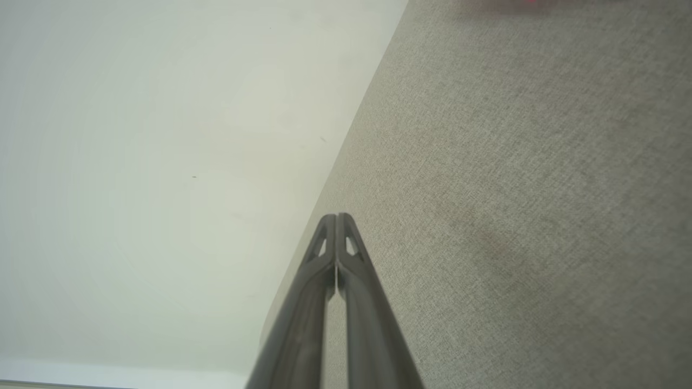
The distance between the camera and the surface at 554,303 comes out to 122mm.
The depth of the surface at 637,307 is 96mm.
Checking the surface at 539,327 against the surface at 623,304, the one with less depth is the surface at 623,304.
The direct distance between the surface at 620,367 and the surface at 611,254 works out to 44mm.
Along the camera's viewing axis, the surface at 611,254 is 107mm out.
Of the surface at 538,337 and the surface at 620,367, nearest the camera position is the surface at 620,367.
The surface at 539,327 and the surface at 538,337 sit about 5mm from each other.
